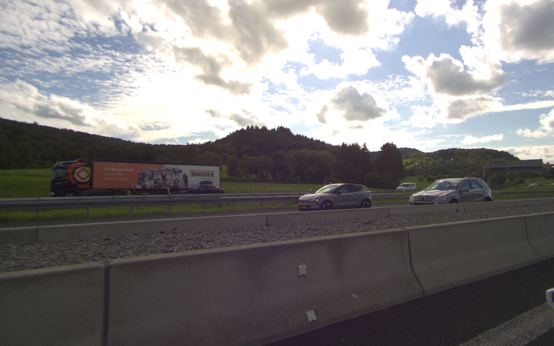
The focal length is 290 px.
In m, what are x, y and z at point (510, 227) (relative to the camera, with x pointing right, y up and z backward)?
(4.34, -0.98, -5.40)

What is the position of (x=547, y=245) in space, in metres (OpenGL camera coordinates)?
(5.46, -1.41, -5.84)

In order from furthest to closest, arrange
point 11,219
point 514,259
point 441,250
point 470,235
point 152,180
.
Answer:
point 152,180, point 11,219, point 514,259, point 470,235, point 441,250

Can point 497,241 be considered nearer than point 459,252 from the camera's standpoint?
No

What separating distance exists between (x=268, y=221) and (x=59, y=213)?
13483 mm

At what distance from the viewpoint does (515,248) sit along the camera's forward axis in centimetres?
526

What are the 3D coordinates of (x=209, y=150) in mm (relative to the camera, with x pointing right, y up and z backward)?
(-16365, 5305, -71115)

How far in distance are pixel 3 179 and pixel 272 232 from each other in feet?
146

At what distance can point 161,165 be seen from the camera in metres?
32.6

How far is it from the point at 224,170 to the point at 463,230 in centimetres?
3389

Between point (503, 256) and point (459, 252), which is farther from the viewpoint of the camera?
point (503, 256)

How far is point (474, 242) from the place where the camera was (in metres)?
4.67

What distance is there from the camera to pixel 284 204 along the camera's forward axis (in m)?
20.4

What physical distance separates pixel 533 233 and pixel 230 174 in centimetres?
3369

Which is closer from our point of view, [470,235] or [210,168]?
[470,235]

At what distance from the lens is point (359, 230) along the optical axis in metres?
4.81

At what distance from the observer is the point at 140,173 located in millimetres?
31322

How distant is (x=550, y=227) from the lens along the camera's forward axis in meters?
6.35

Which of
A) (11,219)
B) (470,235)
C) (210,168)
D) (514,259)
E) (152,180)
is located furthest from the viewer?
(210,168)

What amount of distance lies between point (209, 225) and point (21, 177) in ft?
145

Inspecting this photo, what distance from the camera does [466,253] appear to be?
4535mm

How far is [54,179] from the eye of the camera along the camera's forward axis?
37.9 meters

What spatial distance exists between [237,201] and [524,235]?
741 inches
